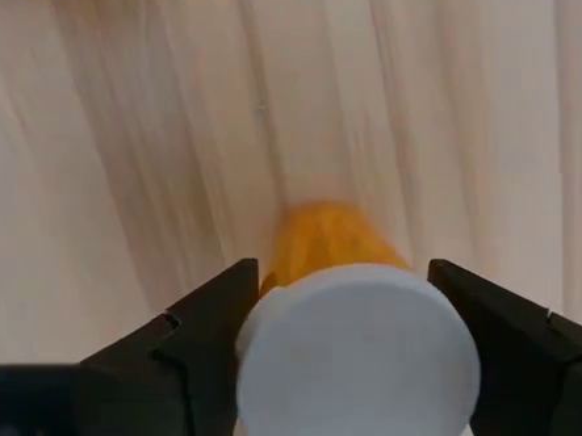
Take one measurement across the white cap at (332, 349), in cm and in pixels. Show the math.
Real span ≈ 4.3 cm
Edge pixels: (237, 349), (476, 349)
Apparent span = 476 − 237 = 239 px
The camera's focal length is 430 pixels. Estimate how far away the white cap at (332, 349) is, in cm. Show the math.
Distance = focal length × real span / apparent span = 430 × 4.3 / 239 = 7.7 cm
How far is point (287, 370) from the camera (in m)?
0.077
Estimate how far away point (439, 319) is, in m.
0.076
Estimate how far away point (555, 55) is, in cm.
13.5
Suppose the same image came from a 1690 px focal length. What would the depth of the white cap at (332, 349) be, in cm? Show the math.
Distance = focal length × real span / apparent span = 1690 × 4.3 / 239 = 30.4 cm
